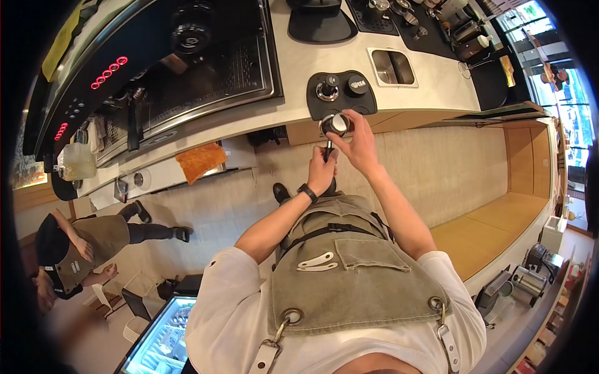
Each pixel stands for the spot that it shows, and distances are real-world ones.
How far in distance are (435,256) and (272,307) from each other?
32.4 cm

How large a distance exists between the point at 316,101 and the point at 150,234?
155.5 centimetres

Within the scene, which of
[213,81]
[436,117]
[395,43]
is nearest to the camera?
[213,81]

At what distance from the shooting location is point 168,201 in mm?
1404

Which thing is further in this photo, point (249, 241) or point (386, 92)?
point (386, 92)

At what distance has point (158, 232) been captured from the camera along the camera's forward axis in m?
1.208

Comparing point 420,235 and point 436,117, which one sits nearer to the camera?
point 420,235

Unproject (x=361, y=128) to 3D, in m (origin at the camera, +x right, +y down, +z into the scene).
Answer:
(0.116, -0.128, 0.390)

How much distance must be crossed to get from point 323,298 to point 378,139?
4.789 ft

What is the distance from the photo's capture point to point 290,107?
510mm

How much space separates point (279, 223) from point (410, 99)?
570mm

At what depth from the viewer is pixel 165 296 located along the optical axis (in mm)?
1302

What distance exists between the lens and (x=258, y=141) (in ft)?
3.971

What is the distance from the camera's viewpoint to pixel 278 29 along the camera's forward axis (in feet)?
1.541

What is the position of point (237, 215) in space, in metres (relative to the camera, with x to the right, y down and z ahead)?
(-0.552, 0.218, 1.450)

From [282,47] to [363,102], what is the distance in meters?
0.308

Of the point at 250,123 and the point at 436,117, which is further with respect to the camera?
the point at 436,117

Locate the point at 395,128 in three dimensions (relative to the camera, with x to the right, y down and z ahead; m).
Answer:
(0.743, -0.501, 1.434)

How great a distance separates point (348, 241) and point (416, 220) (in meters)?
0.176

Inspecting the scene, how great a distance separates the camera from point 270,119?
0.516m

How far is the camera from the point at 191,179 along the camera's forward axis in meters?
0.589

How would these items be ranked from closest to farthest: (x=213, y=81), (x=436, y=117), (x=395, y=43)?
1. (x=213, y=81)
2. (x=395, y=43)
3. (x=436, y=117)

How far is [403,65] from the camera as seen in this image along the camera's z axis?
0.518m
